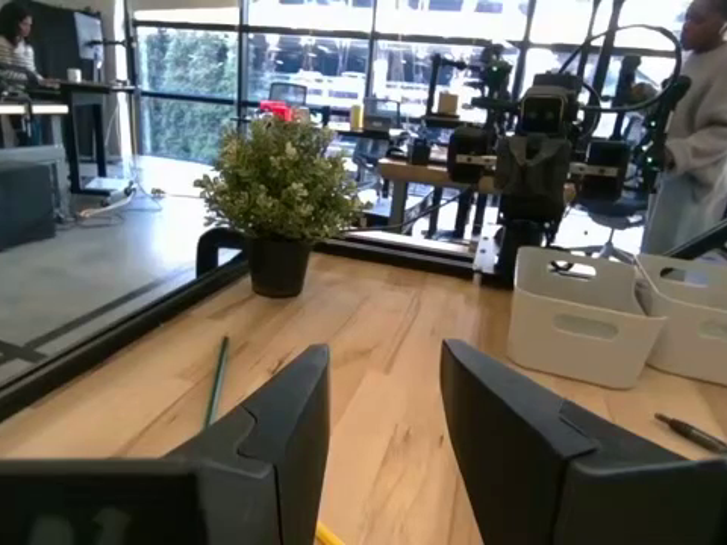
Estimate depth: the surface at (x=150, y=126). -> Close to 4.54 metres.
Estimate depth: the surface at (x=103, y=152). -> Close to 4.40 metres.
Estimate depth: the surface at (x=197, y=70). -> Close to 4.26 metres.
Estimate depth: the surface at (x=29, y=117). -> Close to 3.48 metres.
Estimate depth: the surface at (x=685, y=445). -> Close to 0.42 metres.
